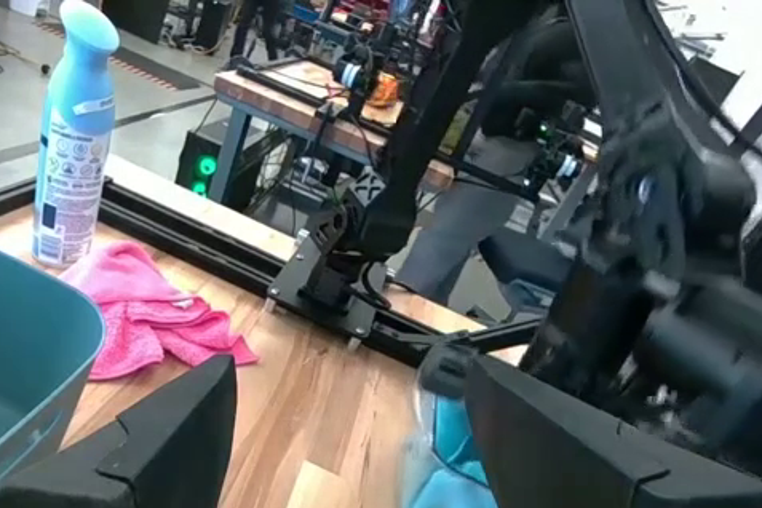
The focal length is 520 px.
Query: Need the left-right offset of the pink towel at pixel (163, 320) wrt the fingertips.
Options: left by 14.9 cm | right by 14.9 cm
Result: left by 14.9 cm
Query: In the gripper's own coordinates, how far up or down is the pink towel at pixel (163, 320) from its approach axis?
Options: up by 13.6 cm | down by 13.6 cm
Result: down by 13.6 cm
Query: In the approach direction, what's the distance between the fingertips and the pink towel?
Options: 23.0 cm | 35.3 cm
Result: 35.3 cm
